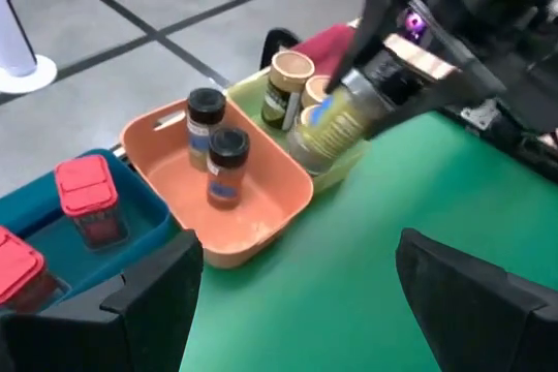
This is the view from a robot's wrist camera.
> Could you estimate how far the orange tray at 236,231 is from the fingertips of the gripper? Reply in plain English.
About 31 cm straight-line.
> Sideways distance, fingertips to the blue tray at 27,211? Reply in plain English.
Probably 26 cm left.
> Depth reading at the blue tray at 27,211? Reply in plain English.
34 cm, roughly.
